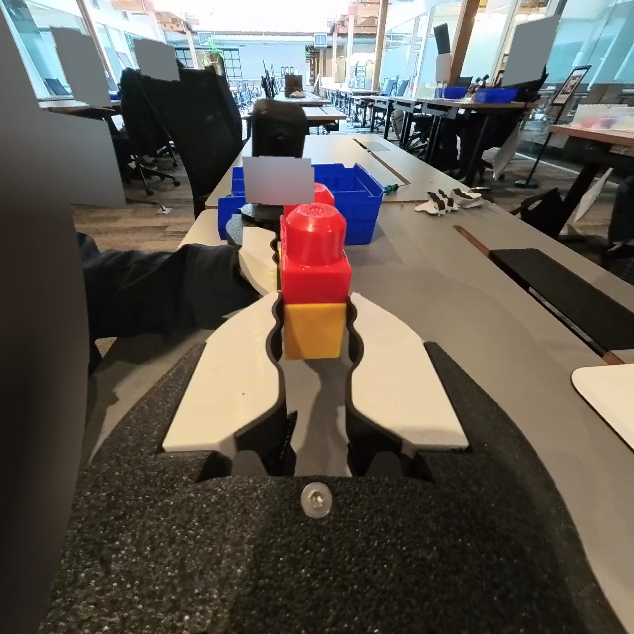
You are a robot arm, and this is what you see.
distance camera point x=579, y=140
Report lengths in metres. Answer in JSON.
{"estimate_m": 1.54}

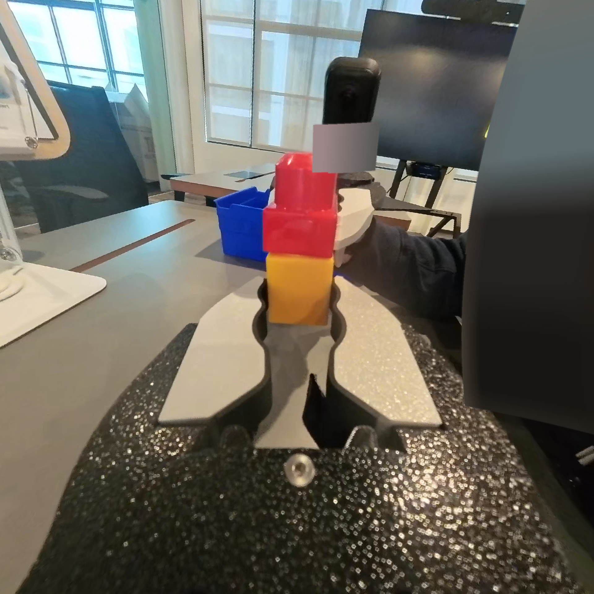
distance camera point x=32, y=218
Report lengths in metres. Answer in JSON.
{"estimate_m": 2.28}

